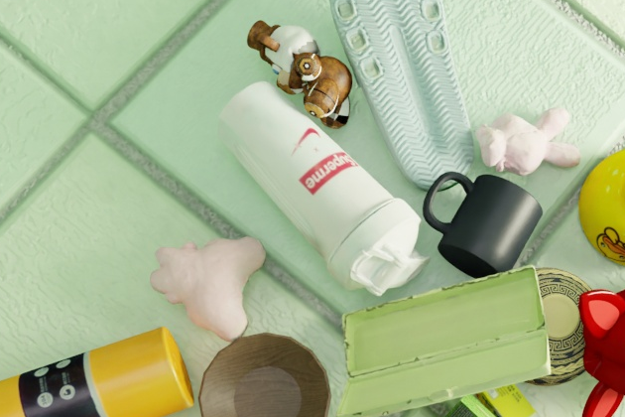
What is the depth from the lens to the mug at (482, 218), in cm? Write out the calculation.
Edges: (426, 192), (525, 246)
Real size across the view ≈ 10.4 cm
Size in the image = √((525 - 426)² + (246 - 192)²) = 113 px
Focal length ≈ 910 px
Distance = focal length × real size / size in the image = 910 × 10.4 / 113 = 83.8 cm
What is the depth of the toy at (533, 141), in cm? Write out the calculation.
Edges: (475, 136), (570, 118)
Real size across the view ≈ 9.4 cm
Size in the image = √((570 - 475)² + (136 - 118)²) = 97 px
Distance = focal length × real size / size in the image = 910 × 9.4 / 97 = 88.2 cm
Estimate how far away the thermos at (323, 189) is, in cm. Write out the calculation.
Edges: (230, 99), (410, 279)
Real size across the view ≈ 23.3 cm
Size in the image = √((410 - 230)² + (279 - 99)²) = 255 px
Distance = focal length × real size / size in the image = 910 × 23.3 / 255 = 83.1 cm
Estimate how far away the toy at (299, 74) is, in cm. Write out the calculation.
Edges: (252, 26), (349, 113)
Real size across the view ≈ 12.3 cm
Size in the image = √((349 - 252)² + (113 - 26)²) = 130 px
Distance = focal length × real size / size in the image = 910 × 12.3 / 130 = 86.1 cm
